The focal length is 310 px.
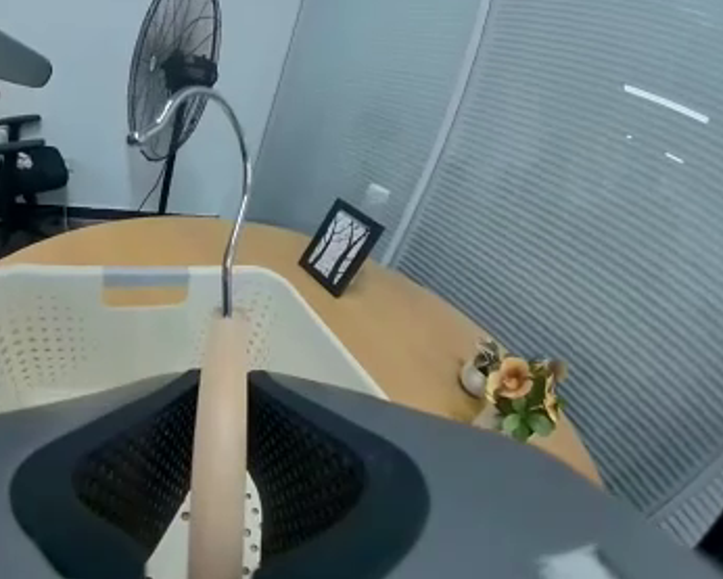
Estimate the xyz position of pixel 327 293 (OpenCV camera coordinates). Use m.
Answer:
(-0.060, 0.008, 0.579)

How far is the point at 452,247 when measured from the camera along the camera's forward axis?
961 millimetres

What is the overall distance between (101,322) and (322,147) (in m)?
1.25

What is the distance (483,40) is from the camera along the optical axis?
30.67 inches

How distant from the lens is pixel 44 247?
30.4 cm

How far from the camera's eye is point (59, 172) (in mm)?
839

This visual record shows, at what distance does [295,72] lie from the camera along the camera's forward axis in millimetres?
1333

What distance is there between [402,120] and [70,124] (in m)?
1.57

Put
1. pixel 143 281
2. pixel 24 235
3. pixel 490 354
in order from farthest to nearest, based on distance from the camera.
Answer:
pixel 24 235 → pixel 490 354 → pixel 143 281

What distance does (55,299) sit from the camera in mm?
159

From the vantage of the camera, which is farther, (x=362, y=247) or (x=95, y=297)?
(x=362, y=247)

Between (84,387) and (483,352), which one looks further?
(483,352)

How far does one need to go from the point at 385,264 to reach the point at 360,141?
18.35 inches

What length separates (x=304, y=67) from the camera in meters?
1.29

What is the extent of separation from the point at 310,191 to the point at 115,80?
3.770 feet

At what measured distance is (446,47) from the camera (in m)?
0.85

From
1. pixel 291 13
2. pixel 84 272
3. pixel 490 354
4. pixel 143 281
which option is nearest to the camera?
pixel 84 272

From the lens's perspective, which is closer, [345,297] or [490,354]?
[490,354]

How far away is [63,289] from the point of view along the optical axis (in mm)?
160

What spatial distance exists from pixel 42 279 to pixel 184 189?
5.655 feet

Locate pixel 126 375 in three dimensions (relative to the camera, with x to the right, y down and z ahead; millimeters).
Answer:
(-209, 93, 243)

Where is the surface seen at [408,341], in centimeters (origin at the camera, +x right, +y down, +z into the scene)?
(8.0, 8.8, 57.4)

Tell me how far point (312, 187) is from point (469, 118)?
2.345ft
